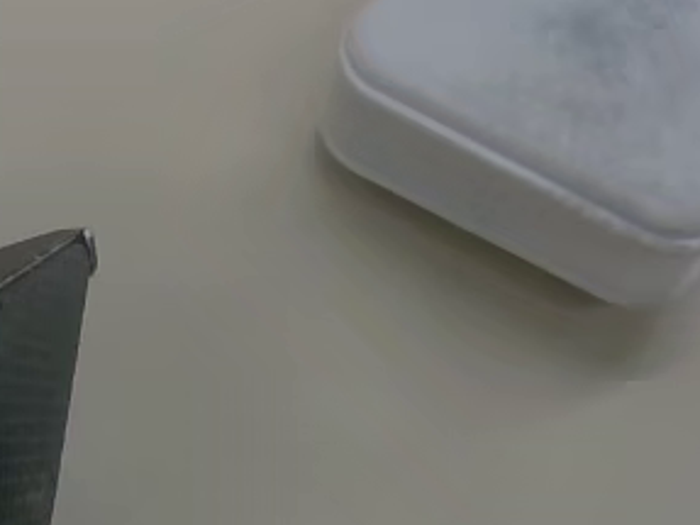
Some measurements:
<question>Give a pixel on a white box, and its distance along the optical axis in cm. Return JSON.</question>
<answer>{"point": [606, 28], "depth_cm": 17.6}</answer>
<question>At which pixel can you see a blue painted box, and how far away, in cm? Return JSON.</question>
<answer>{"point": null, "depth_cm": null}</answer>
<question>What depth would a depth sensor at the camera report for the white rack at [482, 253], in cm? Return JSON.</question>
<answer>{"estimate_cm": null}</answer>
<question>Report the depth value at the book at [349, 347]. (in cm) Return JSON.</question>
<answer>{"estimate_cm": null}</answer>
